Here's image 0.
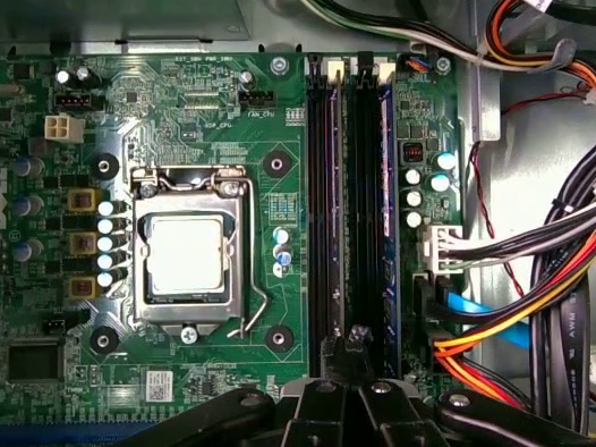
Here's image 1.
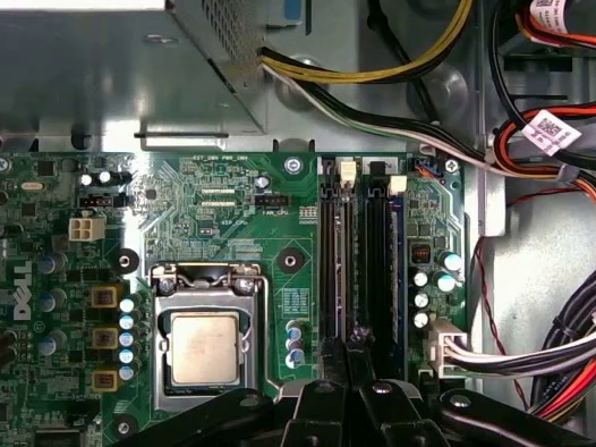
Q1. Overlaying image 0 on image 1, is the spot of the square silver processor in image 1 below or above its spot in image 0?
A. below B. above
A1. A.

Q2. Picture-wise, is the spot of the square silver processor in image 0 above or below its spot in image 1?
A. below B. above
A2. B.

